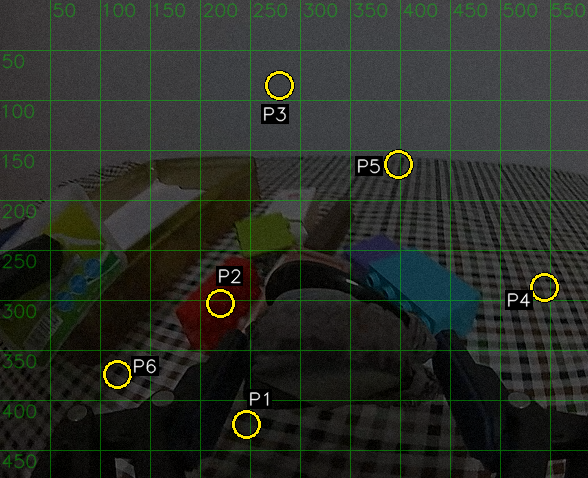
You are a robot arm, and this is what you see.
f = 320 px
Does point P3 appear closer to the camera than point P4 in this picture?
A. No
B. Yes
A
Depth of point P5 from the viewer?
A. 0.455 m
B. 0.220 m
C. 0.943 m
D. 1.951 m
A
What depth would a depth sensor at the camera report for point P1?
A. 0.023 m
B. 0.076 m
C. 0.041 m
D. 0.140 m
D
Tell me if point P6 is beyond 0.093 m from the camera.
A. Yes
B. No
A
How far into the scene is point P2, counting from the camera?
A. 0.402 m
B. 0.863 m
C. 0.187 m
C
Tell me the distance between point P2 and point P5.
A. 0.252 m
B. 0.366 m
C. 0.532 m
B
